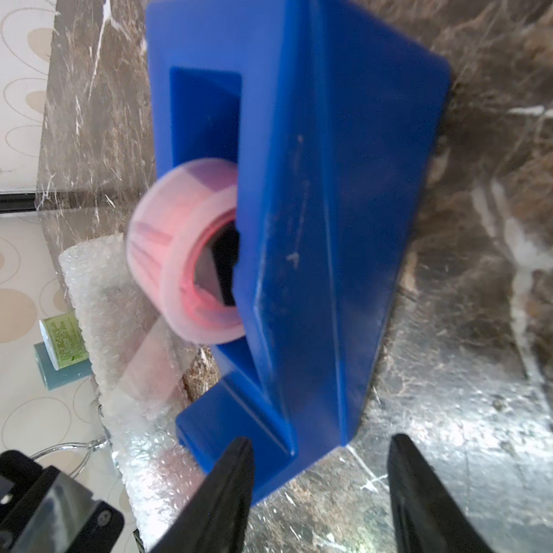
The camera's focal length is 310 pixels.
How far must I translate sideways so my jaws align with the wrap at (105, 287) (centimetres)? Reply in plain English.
The side offset from the fingertips to the wrap at (105, 287) works out to 18.4 centimetres to the left.
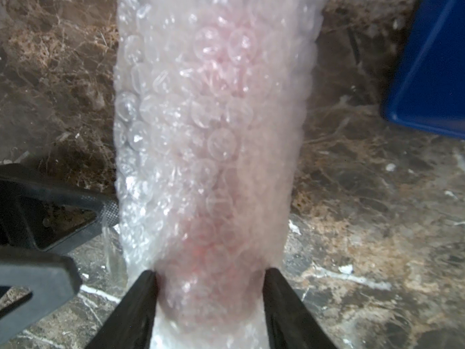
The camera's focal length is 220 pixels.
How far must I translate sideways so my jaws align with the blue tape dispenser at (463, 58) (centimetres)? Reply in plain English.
The side offset from the fingertips to the blue tape dispenser at (463, 58) works out to 9.0 centimetres to the right.
